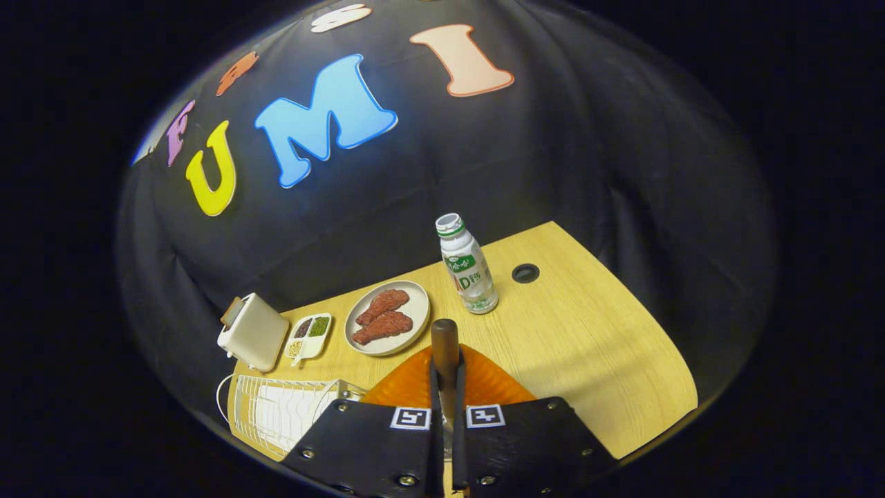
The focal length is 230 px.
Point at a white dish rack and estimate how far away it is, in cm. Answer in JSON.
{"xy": [299, 402], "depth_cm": 28.6}
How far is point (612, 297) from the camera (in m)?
0.289
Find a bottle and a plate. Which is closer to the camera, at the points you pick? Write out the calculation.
Bottle: pixel (462, 251), depth: about 30.1 cm
Plate: pixel (382, 346), depth: about 38.1 cm
Depths: 30.1 < 38.1
Closer: bottle
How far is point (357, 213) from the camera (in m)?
0.503
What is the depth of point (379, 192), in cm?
48.5
